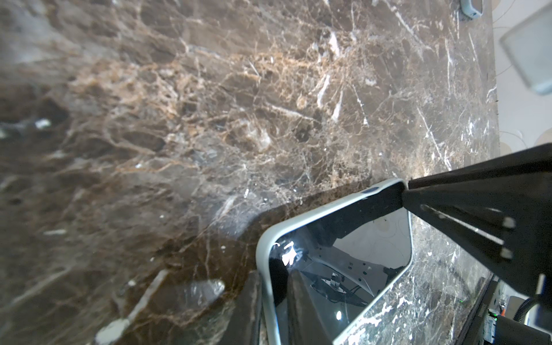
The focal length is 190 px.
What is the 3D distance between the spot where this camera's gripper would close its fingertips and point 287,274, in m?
0.008

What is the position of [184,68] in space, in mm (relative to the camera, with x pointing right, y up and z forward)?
(-39, 42, 83)

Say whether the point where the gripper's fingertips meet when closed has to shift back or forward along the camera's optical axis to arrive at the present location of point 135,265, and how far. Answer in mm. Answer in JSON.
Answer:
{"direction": "back", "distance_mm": 21}

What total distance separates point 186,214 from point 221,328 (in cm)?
5.4

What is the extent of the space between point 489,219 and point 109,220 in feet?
0.730

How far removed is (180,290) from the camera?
0.082m

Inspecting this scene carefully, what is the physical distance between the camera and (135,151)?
0.242ft

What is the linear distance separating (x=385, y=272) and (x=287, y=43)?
0.542ft

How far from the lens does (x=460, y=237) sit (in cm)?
13.2

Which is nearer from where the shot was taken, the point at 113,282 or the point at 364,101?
the point at 113,282

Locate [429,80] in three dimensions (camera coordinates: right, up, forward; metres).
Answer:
(0.180, 0.099, 0.223)

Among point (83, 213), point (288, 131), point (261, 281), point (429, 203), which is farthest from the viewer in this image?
point (429, 203)

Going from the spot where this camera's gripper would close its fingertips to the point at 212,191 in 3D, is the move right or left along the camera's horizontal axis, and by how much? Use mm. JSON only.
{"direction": "left", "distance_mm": 27}

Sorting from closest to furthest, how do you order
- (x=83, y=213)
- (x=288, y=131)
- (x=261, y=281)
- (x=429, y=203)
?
(x=83, y=213)
(x=261, y=281)
(x=288, y=131)
(x=429, y=203)

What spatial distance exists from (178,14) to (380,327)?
241 millimetres

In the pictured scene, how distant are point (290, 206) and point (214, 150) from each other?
0.052 m

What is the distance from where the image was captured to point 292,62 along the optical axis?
0.115 metres

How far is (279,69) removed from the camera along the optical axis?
110mm

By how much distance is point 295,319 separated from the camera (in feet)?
0.218

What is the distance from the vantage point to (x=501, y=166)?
0.118 m

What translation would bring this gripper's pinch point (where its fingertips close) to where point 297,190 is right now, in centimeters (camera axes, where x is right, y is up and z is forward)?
(1.5, 4.1, 2.2)

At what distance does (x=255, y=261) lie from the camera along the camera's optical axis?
10.0cm

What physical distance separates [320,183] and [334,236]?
3.2 centimetres

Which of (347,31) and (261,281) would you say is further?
(347,31)

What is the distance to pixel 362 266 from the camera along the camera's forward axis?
0.133 m

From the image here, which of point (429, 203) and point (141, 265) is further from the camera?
point (429, 203)

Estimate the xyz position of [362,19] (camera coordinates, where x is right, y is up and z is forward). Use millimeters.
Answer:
(71, 114, 154)
